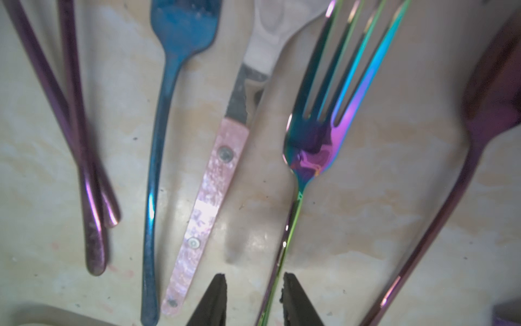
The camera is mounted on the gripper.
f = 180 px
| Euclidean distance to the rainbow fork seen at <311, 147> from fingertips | 63 mm |
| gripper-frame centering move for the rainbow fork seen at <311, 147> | right 18 mm, up 59 mm |
